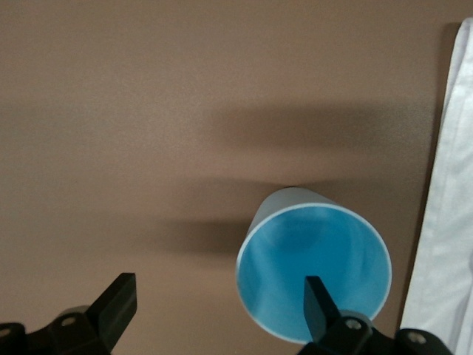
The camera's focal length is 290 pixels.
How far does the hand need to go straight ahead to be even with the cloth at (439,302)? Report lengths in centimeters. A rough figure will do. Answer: Roughly 6 cm
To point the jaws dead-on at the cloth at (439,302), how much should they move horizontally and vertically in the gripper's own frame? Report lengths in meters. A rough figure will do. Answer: Right 0.17 m, down 0.04 m
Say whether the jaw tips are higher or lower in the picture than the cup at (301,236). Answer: Lower
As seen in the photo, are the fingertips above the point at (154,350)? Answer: Yes
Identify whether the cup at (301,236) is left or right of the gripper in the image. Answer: Right
